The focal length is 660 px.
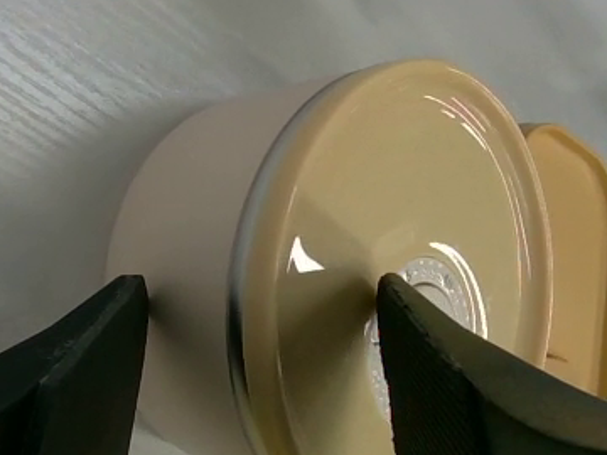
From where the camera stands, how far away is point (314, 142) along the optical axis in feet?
0.44

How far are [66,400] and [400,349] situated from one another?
0.199 ft

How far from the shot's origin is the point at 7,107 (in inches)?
5.98

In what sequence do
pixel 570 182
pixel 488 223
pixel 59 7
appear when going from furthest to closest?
pixel 570 182 → pixel 488 223 → pixel 59 7

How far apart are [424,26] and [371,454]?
182mm

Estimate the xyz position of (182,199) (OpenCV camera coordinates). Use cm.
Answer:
(-2.8, -0.6, 15.1)

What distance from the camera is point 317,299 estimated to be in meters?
0.14

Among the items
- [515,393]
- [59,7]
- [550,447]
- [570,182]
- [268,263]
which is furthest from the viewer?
[570,182]

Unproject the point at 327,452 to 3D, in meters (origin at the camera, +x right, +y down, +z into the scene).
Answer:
(0.005, 0.047, 0.140)

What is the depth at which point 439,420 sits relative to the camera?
9.7 centimetres

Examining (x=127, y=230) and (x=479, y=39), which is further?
(x=479, y=39)

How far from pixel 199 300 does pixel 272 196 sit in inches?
1.10

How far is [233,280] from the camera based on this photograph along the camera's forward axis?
129 millimetres

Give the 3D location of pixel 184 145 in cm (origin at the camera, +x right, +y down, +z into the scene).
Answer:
(-3.0, -2.1, 16.5)

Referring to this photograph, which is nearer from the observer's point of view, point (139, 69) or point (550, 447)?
point (550, 447)

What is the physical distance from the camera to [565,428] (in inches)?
2.72

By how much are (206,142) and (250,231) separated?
3.8cm

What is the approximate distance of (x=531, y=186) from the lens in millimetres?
192

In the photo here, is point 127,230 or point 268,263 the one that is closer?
point 268,263

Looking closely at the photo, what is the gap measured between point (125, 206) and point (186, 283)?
0.04 meters

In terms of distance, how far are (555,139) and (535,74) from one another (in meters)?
0.10

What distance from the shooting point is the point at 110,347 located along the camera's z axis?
116 millimetres

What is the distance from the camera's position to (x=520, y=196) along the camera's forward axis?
19.1cm
